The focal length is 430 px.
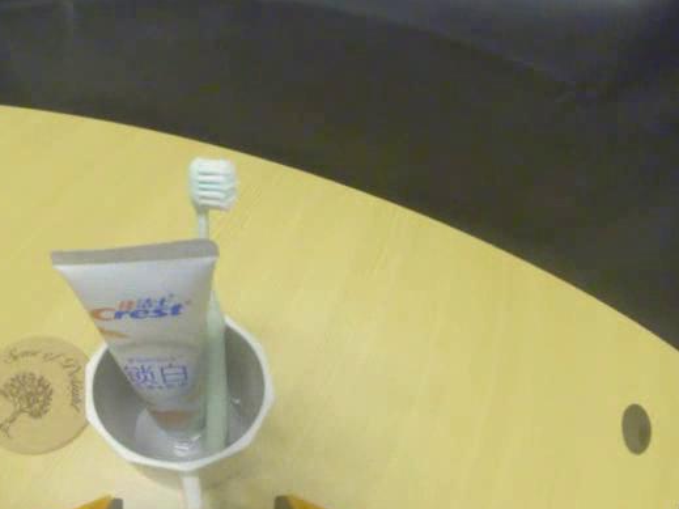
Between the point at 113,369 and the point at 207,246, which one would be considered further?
the point at 113,369

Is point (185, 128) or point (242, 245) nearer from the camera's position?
point (242, 245)

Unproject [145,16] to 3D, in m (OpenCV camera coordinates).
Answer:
(-0.201, -0.352, 0.403)

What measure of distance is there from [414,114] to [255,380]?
365mm

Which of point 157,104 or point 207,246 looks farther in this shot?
point 157,104

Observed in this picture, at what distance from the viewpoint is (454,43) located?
14.01 inches

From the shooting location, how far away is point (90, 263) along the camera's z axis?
0.096 m

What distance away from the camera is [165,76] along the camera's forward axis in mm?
458

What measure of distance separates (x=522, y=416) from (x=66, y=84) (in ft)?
2.403

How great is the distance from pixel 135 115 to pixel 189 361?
0.512m

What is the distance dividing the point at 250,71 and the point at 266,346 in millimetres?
354

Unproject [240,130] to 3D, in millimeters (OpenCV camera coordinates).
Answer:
(-112, -178, 488)

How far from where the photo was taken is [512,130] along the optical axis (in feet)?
1.299

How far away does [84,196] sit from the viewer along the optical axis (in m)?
0.337

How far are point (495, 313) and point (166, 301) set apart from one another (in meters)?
0.315

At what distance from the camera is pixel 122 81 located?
474 mm

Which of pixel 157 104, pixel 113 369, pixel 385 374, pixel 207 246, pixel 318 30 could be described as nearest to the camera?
pixel 207 246

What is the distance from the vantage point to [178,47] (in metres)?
0.429

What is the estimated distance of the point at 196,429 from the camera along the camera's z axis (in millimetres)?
178

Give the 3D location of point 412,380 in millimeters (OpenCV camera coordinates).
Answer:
(56, 96, 280)

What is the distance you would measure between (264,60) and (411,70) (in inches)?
6.30

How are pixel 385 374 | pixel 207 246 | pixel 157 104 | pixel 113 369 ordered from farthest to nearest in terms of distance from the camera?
1. pixel 157 104
2. pixel 385 374
3. pixel 113 369
4. pixel 207 246

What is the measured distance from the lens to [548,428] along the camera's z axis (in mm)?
281
